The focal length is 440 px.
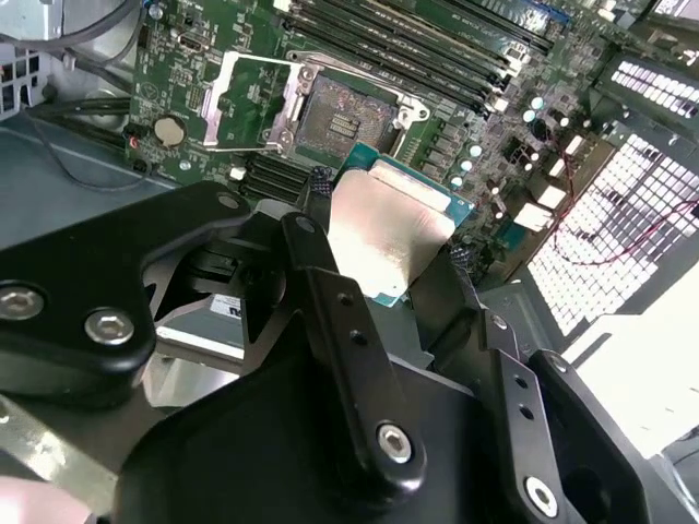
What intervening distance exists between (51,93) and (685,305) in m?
0.41

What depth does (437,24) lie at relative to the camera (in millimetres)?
265

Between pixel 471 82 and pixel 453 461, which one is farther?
pixel 471 82

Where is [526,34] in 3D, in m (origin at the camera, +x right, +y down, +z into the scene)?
(0.109, -0.138, 0.262)

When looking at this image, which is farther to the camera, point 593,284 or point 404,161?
point 404,161

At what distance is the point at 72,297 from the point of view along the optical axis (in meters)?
0.06

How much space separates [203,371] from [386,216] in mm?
316

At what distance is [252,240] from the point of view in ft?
0.34

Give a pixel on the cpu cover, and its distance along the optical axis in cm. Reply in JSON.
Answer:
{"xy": [243, 100], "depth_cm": 29.6}

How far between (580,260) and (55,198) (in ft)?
1.10

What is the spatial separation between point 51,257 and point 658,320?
242 millimetres

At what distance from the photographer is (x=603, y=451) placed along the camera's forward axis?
0.09 metres

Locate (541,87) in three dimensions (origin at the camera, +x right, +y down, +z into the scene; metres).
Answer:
(0.128, -0.114, 0.286)

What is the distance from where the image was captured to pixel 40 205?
259 millimetres

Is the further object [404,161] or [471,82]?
[404,161]

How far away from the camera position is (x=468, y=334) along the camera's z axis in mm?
118

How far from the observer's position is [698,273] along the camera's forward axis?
194 millimetres

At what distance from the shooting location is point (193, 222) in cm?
9.1
